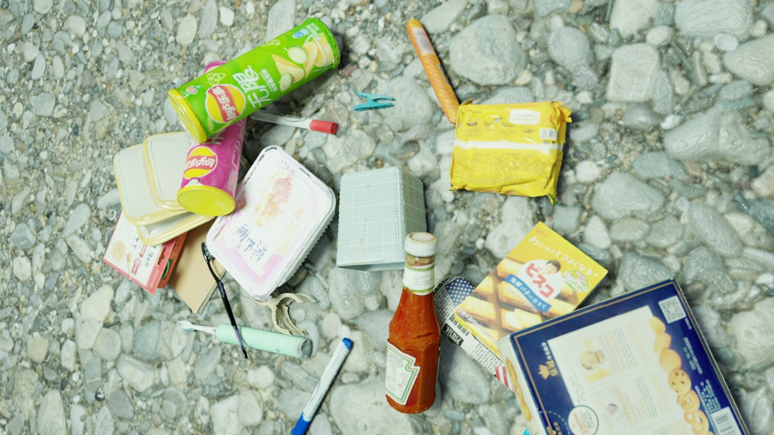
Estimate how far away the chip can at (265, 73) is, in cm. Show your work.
Opposite edges: (180, 119), (336, 39)
Actual size across the line of sight ~ 22.2 cm
Size in pixels = sqrt((336 - 180)**2 + (119 - 39)**2) = 175 px
Focal length ~ 550 px
Distance = focal length * actual size / size in pixels = 550 * 22.2 / 175 = 69.8 cm
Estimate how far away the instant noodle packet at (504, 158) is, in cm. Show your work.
Opposite edges: (452, 152), (563, 152)
Actual size across the line of sight ~ 12.4 cm
Size in pixels = 563 - 452 = 111 px
Distance = focal length * actual size / size in pixels = 550 * 12.4 / 111 = 61.4 cm
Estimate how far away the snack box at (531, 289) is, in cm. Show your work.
Opposite edges: (573, 245), (480, 342)
Actual size across the line of sight ~ 14.0 cm
Size in pixels = sqrt((573 - 480)**2 + (342 - 245)**2) = 134 px
Distance = focal length * actual size / size in pixels = 550 * 14.0 / 134 = 57.5 cm
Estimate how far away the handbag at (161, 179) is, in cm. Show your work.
Opposite edges: (147, 136), (176, 237)
Actual size across the line of sight ~ 14.8 cm
Size in pixels = sqrt((176 - 147)**2 + (237 - 136)**2) = 105 px
Distance = focal length * actual size / size in pixels = 550 * 14.8 / 105 = 77.5 cm
